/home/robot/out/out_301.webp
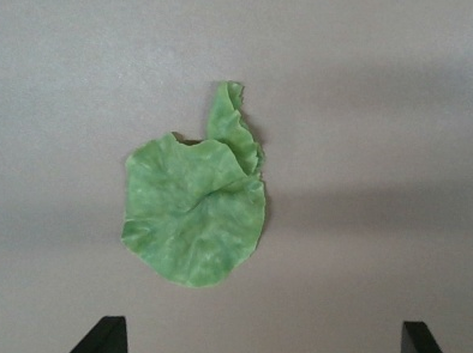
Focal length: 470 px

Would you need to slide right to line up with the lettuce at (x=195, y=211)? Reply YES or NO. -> NO
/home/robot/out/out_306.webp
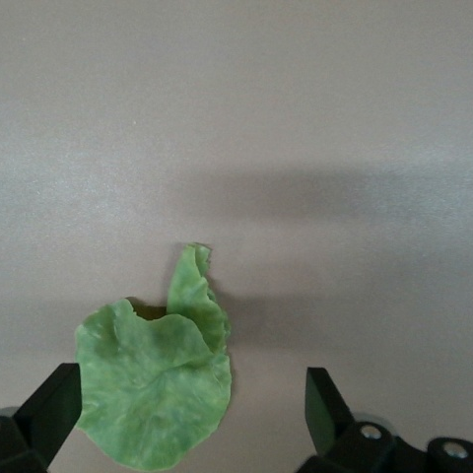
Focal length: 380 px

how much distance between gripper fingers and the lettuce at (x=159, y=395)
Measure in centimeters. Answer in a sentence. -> From the end effector fingertips to the lettuce at (x=159, y=395) it is 9.6 centimetres.
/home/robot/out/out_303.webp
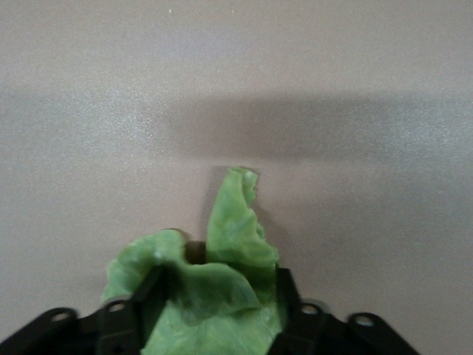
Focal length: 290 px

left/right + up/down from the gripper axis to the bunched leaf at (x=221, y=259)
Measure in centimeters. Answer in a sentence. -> In the wrist camera view, aligning the jaws with the bunched leaf at (x=221, y=259) takes a move of 0.2 centimetres to the right and 2.6 centimetres up.
